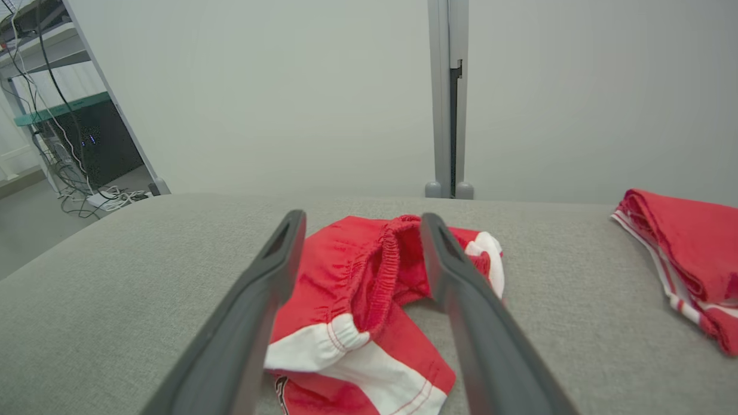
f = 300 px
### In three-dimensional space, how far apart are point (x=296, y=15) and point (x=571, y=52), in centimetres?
about 51.6 centimetres

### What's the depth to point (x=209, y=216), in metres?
about 0.450 metres

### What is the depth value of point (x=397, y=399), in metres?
about 0.179 metres

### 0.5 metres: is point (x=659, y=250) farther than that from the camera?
no

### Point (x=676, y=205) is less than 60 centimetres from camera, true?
yes

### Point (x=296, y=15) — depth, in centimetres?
about 57.9 centimetres

